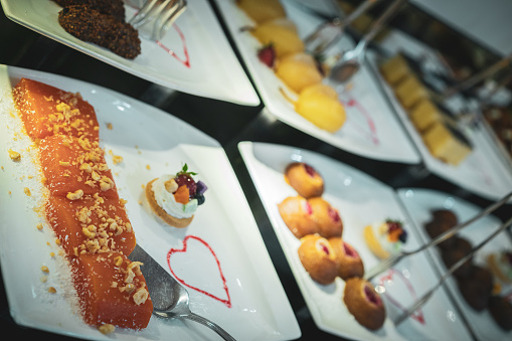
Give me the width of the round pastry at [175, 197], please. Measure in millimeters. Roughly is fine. I'd estimate 44 mm.
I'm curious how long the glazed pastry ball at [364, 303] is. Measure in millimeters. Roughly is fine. Best guess, 50 mm.
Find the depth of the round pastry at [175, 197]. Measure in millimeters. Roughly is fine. Its depth is about 439 mm.
